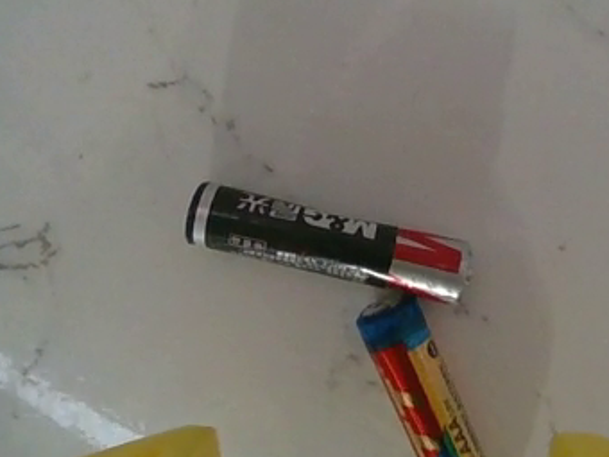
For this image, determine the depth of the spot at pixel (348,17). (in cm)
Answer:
10.8 cm.
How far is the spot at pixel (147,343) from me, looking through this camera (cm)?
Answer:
12.0 cm.
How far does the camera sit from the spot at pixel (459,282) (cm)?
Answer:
10.3 cm.
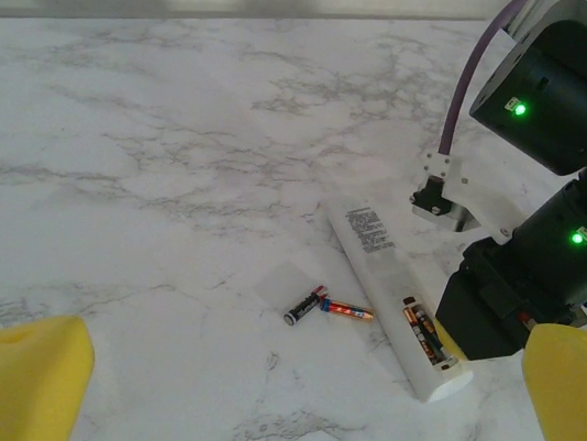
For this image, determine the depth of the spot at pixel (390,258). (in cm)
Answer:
36.7 cm.
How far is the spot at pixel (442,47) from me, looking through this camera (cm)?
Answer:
66.3 cm.
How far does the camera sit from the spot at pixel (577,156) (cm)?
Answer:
20.6 cm.
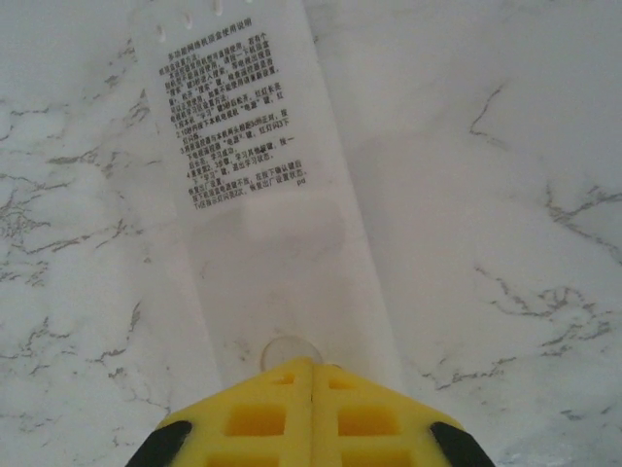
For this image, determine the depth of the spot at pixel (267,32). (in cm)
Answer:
11.1 cm.
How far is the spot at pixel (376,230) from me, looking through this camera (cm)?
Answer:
10.8 cm.
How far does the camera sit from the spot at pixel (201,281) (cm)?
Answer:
12.1 cm.
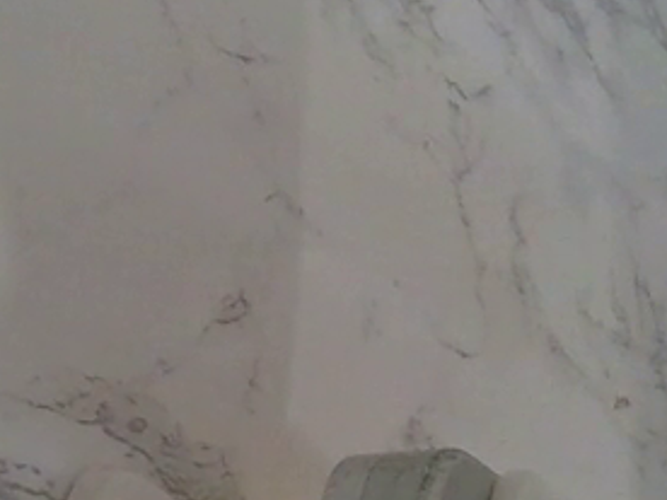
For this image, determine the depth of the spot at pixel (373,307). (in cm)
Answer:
29.9 cm.
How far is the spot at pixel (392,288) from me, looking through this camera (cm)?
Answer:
30.7 cm.
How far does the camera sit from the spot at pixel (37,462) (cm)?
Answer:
20.1 cm.
